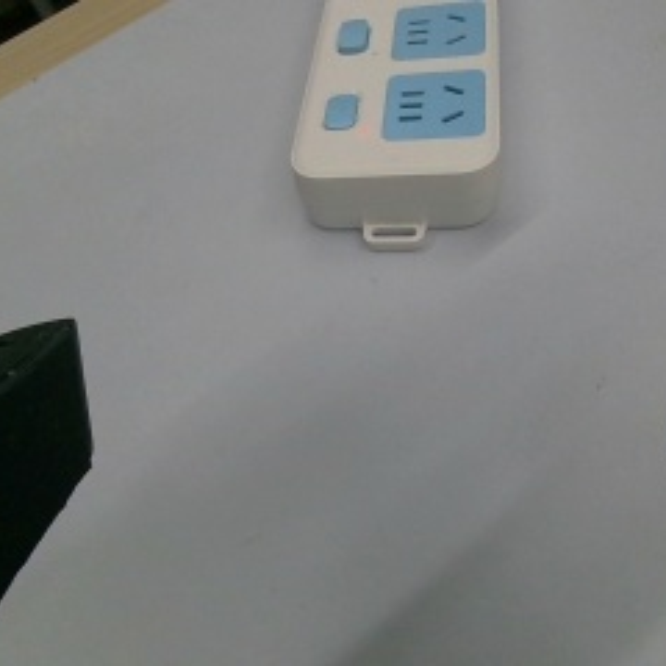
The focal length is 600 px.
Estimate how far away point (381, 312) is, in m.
0.202
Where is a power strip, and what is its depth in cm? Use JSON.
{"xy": [395, 156], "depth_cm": 19.9}
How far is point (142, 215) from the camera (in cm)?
24.8
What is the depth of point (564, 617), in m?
0.147
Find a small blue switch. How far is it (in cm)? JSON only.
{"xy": [353, 31], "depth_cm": 23.8}
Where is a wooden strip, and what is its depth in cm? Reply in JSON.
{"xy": [4, 70], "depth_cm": 36.9}
